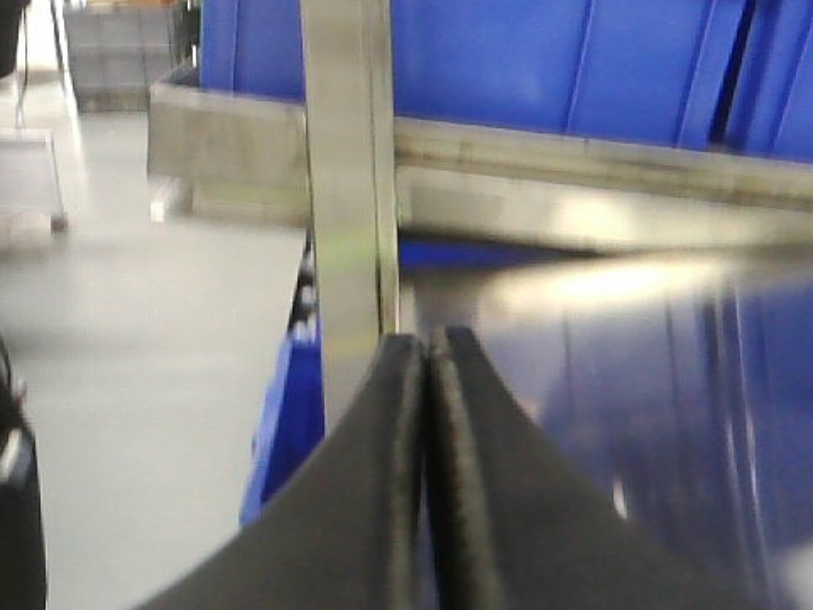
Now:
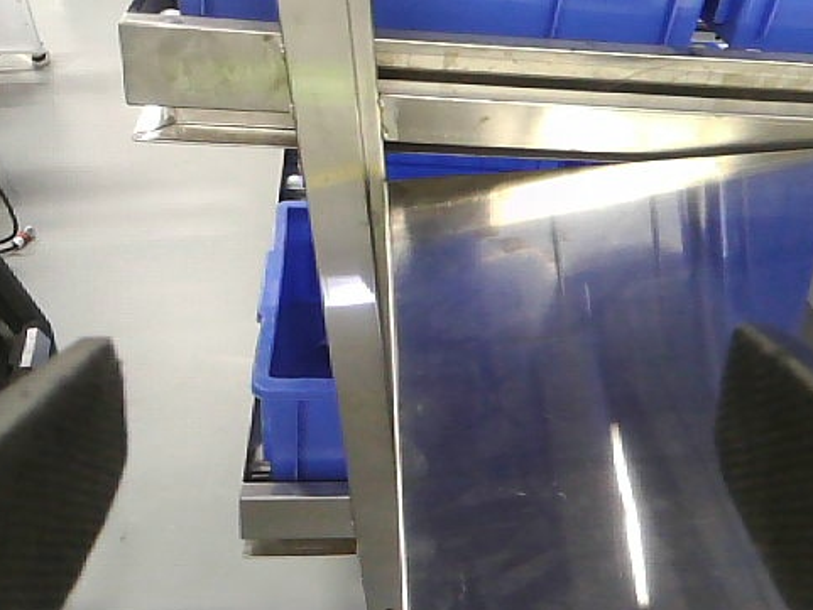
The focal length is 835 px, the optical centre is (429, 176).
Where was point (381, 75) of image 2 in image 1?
[398, 158]
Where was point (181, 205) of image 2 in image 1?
[181, 364]
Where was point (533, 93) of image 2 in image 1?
[547, 184]
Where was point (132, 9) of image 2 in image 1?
[164, 82]
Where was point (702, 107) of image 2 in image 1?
[716, 208]
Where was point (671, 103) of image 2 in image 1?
[686, 201]
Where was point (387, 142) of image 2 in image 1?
[402, 228]
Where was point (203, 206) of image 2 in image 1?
[203, 367]
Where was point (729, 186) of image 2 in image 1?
[744, 282]
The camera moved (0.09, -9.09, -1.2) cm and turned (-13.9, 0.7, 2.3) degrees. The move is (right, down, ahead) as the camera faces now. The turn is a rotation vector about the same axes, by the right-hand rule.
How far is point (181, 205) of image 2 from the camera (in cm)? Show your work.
Same point in image 1: (181, 364)
Lens distortion: small
Corrected for the turn = (181, 364) rotated by (13.9, -0.7, -2.3) degrees = (180, 168)
Shift in y = 168 - 205 = -37 px
Pixels from centre = 168 - 176 = -8 px
Depth = (focal length * move down - pixels from centre * move ahead) / shift = (835 * (-9.09) - (-8) * (-1.2)) / (-37) = (-7590.15 - 9.6) / (-37) = -7599.75 / (-37) = 205.4 cm
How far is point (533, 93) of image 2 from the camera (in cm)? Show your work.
Same point in image 1: (547, 184)
Lens distortion: small
Corrected for the turn = (547, 184) rotated by (13.9, -0.7, -2.3) degrees = (536, -27)
Shift in y = -27 - 93 = -120 px
Pixels from centre = -27 - 176 = -203 px
Depth = (focal length * move down - pixels from centre * move ahead) / shift = (835 * (-9.09) - (-203) * (-1.2)) / (-120) = (-7590.15 - 243.6) / (-120) = -7833.75 / (-120) = 65.3 cm
